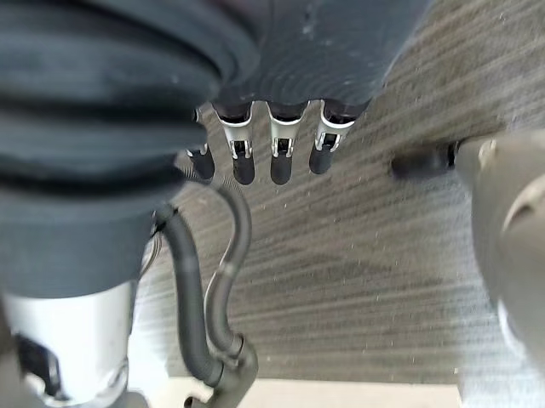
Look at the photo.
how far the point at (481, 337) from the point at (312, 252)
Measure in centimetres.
approx. 42.8 cm
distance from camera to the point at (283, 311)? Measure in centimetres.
approx. 87.5 cm
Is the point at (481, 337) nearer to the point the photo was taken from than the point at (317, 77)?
no
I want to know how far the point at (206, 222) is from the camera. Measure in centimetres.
approx. 90.5 cm
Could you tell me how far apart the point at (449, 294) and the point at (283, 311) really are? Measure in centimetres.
approx. 45.7 cm
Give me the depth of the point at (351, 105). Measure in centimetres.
approx. 10.7 cm
